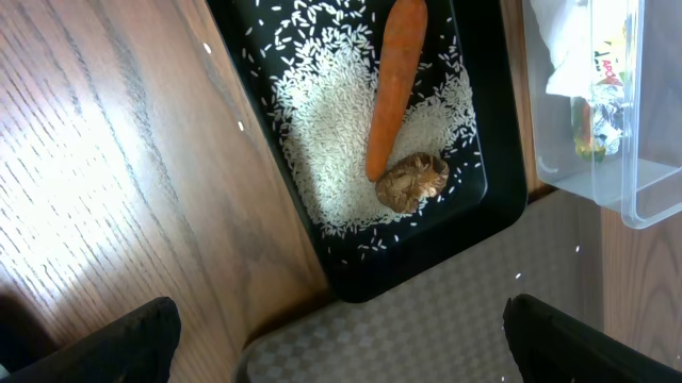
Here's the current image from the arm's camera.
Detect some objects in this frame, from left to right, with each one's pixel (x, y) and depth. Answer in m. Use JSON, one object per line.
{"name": "orange carrot", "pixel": [405, 29], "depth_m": 0.236}
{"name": "brown mushroom", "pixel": [416, 177], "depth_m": 0.276}
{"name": "gray mat", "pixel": [443, 323], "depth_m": 0.365}
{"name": "black tray", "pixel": [492, 196], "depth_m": 0.327}
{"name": "clear plastic container", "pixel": [606, 110], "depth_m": 0.264}

